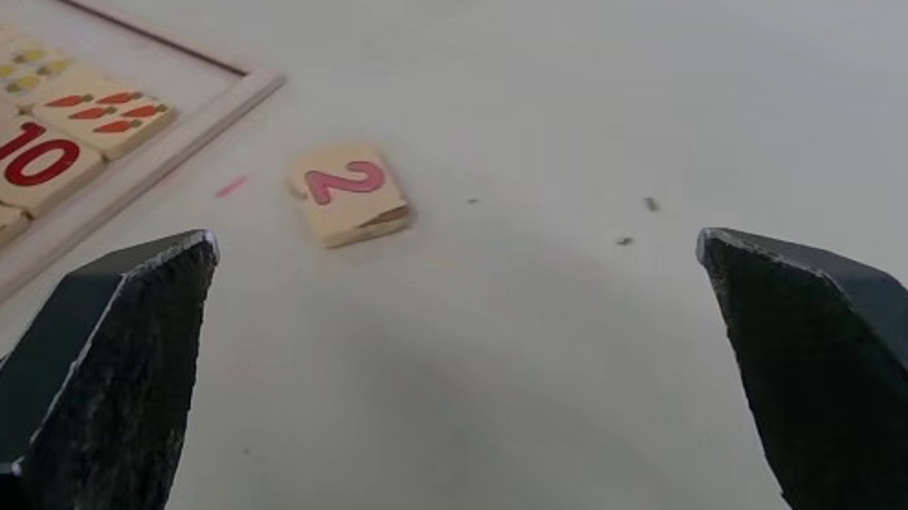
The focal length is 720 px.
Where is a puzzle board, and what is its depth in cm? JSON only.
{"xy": [202, 92], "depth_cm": 23.3}
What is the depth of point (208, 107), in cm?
22.5
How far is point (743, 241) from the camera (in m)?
0.09
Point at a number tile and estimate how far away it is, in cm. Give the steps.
Location: (345, 189)
Edge pixels: (302, 208), (390, 179)
Size in the image = sqrt((390 - 302)^2 + (208 - 179)^2) = 93 px
True size: about 2.6 cm
Distance = focal length * true size / size in the image = 720 * 2.6 / 93 = 20.1 cm
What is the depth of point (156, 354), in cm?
8.0
